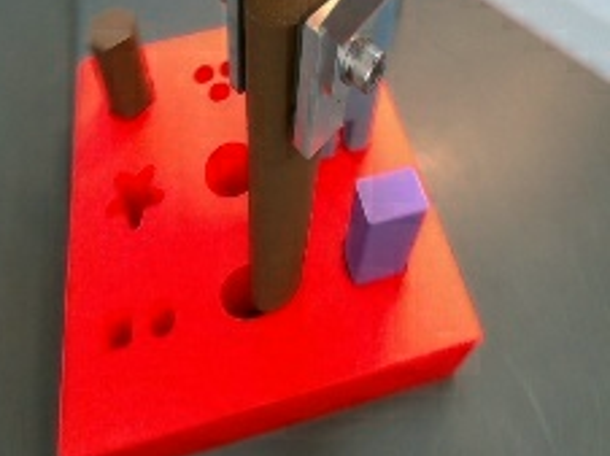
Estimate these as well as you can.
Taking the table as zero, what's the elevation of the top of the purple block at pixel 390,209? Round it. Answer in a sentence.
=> Its top is 0.10 metres up.
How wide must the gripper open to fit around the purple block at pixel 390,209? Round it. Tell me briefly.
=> Roughly 0.03 metres.
